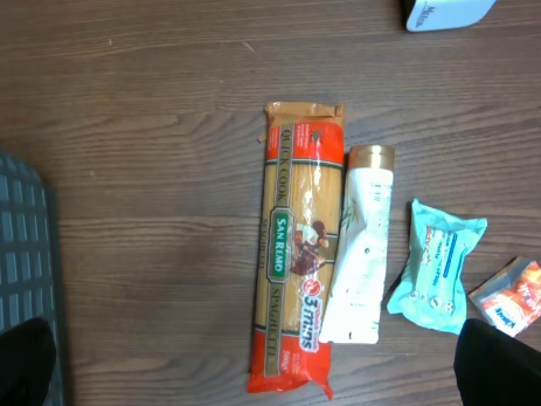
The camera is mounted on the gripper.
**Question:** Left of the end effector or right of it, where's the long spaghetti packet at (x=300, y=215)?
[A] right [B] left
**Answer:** A

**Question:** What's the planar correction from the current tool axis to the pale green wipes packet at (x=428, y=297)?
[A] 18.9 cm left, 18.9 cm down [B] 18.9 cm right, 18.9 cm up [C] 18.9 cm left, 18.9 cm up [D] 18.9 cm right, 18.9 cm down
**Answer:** D

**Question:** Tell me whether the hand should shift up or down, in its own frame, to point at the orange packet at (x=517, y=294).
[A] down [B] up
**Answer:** A

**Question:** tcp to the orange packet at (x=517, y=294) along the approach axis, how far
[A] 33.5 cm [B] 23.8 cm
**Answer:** B

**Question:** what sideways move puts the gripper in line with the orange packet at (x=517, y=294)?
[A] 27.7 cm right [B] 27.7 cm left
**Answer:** A

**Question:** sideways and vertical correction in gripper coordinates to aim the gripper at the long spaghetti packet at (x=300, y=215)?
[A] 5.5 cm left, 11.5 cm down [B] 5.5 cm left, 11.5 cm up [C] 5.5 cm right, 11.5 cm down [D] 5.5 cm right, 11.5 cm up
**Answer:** C

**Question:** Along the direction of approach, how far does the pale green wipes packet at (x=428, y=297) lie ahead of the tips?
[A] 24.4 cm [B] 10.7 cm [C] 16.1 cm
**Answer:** A

